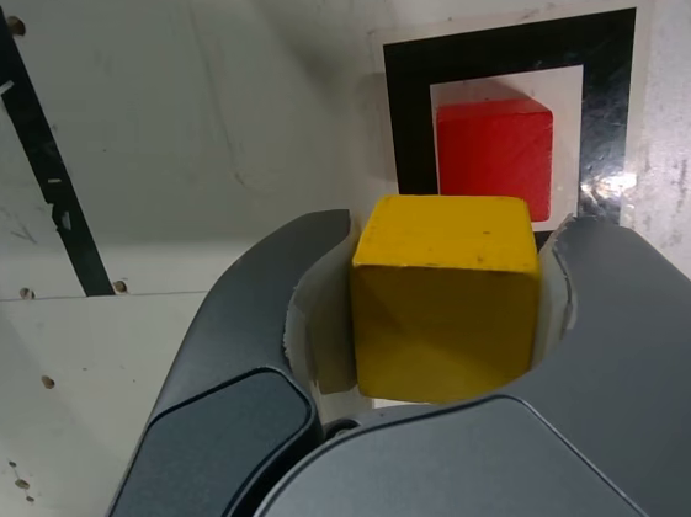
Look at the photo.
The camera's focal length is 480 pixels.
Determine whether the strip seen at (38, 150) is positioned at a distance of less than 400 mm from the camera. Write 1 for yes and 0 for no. 1
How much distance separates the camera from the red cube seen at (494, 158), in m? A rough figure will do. The depth is 0.17 m.
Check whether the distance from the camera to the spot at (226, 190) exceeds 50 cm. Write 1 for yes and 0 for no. 0
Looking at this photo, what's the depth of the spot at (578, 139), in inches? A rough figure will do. 8 in or so.
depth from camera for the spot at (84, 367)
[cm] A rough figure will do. Roughly 31 cm from the viewpoint.
